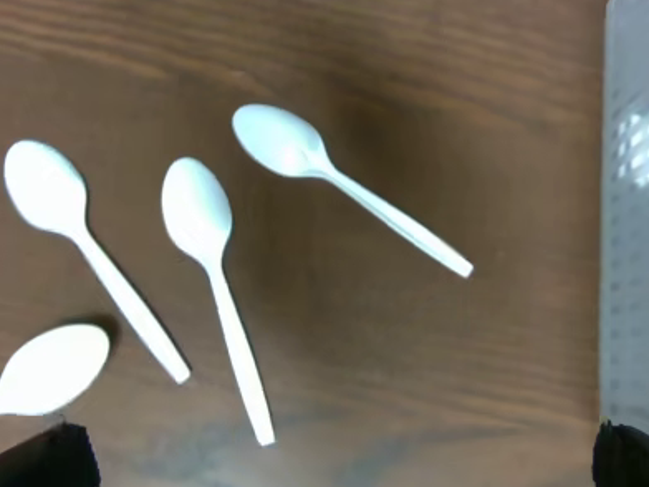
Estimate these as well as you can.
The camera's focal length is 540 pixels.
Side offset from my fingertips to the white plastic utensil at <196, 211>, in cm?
Left 8.1 cm
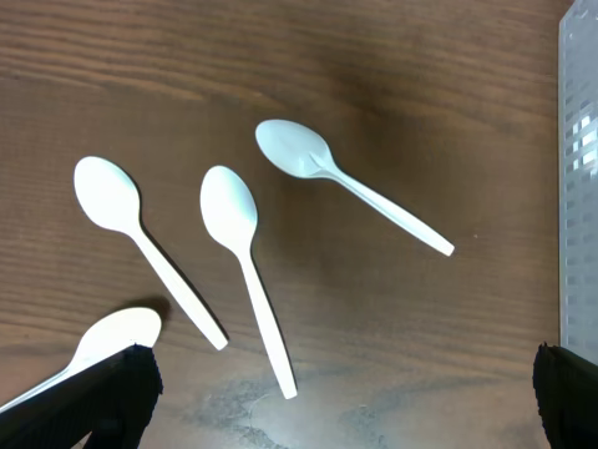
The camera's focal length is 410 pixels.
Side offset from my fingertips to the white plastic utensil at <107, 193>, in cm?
Left 16.5 cm
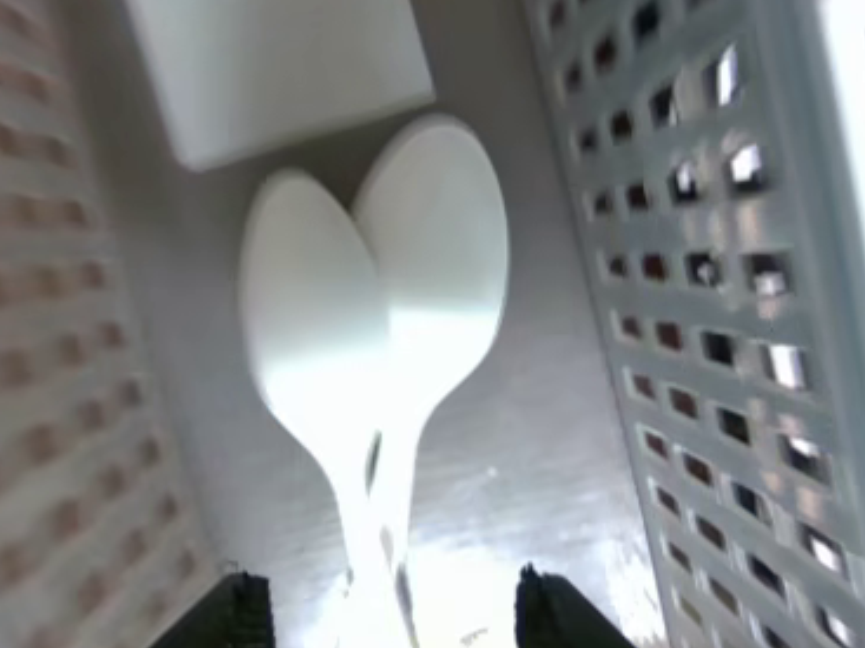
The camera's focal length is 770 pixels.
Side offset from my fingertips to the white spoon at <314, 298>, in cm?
Left 1.5 cm
